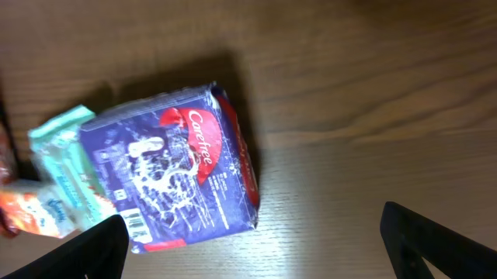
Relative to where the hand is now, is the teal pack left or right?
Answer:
left
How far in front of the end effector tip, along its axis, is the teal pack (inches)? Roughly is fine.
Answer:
4
